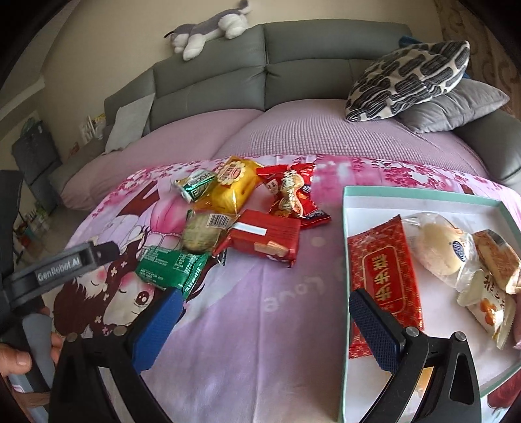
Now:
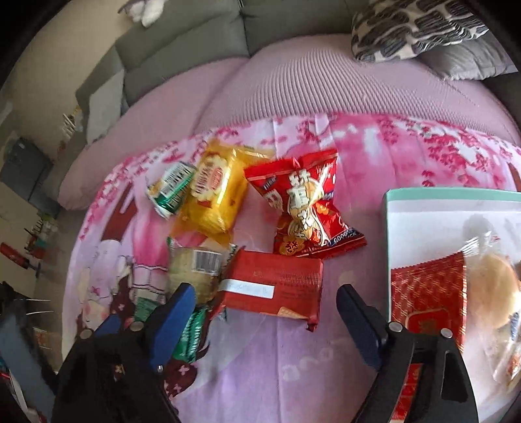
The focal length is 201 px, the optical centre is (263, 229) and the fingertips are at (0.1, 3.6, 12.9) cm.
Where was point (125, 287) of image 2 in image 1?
[134, 248]
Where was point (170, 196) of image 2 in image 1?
[195, 187]
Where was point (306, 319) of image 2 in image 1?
[287, 252]
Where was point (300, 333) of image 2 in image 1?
[281, 274]
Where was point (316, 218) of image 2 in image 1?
[298, 200]
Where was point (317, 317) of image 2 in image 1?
[295, 255]
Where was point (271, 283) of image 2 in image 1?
[264, 227]
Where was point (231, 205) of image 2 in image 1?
[241, 194]
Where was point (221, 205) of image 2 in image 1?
[236, 189]
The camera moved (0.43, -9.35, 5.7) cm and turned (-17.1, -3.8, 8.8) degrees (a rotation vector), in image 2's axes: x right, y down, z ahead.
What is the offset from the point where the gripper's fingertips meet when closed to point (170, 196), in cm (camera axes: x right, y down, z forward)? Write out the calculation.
In image 1: (195, 187)
Lens distortion: small
Without the rotation = (195, 187) rotated by (17.1, 3.8, -8.8) degrees = (192, 132)
Shift in y = 132 - 196 = -64 px
Pixels from centre = 132 - 229 = -97 px
Depth = (focal length * move down - pixels from centre * move ahead) / shift = (201 * (-9.35) - (-97) * 5.7) / (-64) = (-1879.35 - (-552.9)) / (-64) = -1326.45 / (-64) = 20.7 cm
Right of the camera ~ -10.5 cm
Down from the camera ~ -3.7 cm
From the fingertips = (right, down, depth) - fingertips = (-10.5, -3.7, 20.7) - (0.1, 3.6, 12.9) = (-10.6, -7.3, 7.8) cm
If I closed now, would that point be between the fingertips? no
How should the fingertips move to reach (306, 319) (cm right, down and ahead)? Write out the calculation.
In image 1: (287, 252)
Lens distortion: small
Without the rotation = (287, 252) rotated by (17.1, 3.8, -8.8) degrees = (300, 186)
Shift in y = 186 - 319 = -133 px
Pixels from centre = 186 - 229 = -43 px
Depth = (focal length * move down - pixels from centre * move ahead) / shift = (201 * (-9.35) - (-43) * 5.7) / (-133) = (-1879.35 - (-245.1)) / (-133) = -1634.25 / (-133) = 12.3 cm
Right of the camera ~ 2.9 cm
Down from the camera ~ 6.0 cm
From the fingertips = (right, down, depth) - fingertips = (2.9, 6.0, 12.3) - (0.1, 3.6, 12.9) = (2.8, 2.4, -0.6) cm
If I closed now, would that point be between the fingertips? no
